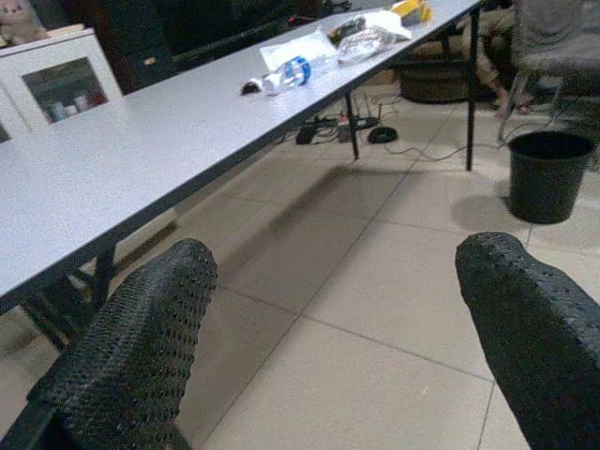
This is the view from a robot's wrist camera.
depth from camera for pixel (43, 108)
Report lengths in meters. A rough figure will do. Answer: Estimated at 1.25 m.
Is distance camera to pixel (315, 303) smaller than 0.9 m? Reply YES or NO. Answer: NO.
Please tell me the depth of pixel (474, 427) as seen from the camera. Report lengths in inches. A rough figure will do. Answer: Approximately 31 in.
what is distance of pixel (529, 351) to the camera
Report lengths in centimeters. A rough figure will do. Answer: Its depth is about 7 cm.
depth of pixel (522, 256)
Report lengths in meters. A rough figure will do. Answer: Approximately 0.08 m.
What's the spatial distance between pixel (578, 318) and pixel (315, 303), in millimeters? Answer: Around 1108 mm, point to point.
